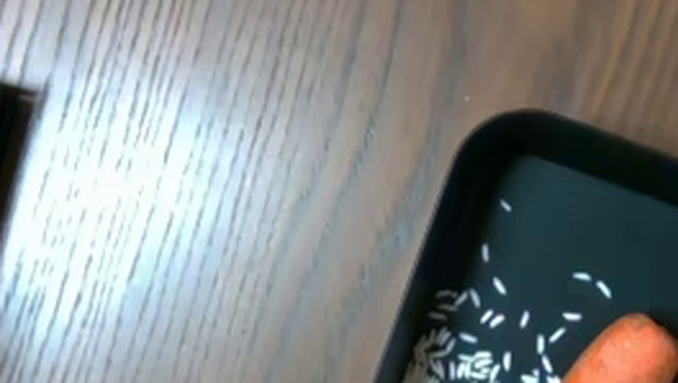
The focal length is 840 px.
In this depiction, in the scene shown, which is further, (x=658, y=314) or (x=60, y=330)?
(x=60, y=330)

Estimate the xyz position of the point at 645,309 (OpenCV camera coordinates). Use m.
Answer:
(0.110, 0.042, 0.290)

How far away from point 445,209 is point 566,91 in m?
0.064

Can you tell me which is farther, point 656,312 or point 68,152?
point 68,152

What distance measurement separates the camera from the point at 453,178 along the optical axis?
273 millimetres

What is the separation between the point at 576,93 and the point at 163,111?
15.0 centimetres

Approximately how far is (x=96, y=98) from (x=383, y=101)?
106mm

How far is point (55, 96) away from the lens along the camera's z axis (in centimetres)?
32.0

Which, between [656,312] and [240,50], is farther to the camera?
[240,50]

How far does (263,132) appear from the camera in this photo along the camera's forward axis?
0.310m

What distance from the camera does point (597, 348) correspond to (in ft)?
0.889

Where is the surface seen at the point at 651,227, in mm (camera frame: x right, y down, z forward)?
(112, 13, 291)

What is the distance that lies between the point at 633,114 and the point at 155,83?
17.4 centimetres

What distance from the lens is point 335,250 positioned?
0.307 metres

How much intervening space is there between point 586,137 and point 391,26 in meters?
0.082

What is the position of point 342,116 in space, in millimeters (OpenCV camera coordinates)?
(2, -27, 307)

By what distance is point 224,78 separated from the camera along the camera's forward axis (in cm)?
31.2

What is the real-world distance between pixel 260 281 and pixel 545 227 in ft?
0.347

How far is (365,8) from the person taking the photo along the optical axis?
30.6 cm

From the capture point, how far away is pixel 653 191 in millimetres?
285

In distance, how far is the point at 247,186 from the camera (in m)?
0.311
